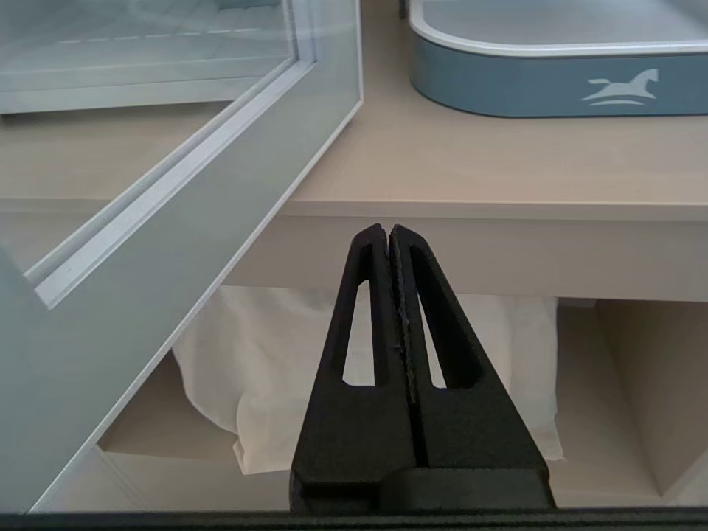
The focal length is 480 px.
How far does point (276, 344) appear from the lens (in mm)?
636

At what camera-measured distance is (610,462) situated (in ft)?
2.263

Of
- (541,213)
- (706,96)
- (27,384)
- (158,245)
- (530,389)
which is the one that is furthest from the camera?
(530,389)

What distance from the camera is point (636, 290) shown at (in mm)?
393

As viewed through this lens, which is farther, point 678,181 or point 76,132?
point 76,132

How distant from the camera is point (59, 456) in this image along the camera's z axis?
0.164 metres

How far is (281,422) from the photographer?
2.310ft

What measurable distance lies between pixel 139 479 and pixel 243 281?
579mm

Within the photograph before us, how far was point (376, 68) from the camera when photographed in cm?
51.2

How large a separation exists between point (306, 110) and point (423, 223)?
116 millimetres

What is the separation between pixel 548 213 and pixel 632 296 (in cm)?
12.8

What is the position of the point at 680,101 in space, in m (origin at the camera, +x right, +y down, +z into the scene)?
(0.273, -0.137, 0.402)

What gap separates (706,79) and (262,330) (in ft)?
1.718

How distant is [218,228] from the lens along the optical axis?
241 millimetres

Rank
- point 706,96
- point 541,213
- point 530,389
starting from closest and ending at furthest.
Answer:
point 541,213 < point 706,96 < point 530,389

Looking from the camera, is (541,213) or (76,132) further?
(76,132)

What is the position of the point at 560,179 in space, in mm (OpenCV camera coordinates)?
(151, -63, 352)

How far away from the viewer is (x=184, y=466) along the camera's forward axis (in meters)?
0.743

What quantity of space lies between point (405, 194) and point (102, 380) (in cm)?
23.4

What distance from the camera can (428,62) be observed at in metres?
0.432

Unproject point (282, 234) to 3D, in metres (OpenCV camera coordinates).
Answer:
(-0.055, -0.024, 0.373)

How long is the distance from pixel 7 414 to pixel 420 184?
0.283 m

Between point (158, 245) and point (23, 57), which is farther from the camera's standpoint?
point (23, 57)
